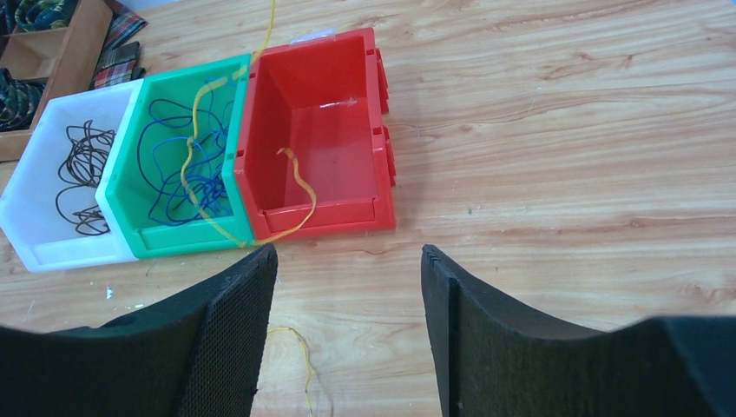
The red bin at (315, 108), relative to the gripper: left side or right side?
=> Left, judging by the image.
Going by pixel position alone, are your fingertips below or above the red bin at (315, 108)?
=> In the picture, the fingertips are below the red bin at (315, 108).
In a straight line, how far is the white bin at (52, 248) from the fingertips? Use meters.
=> I'd put it at 0.354 m.
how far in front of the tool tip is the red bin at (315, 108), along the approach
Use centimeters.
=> That'd be 26.8 cm.
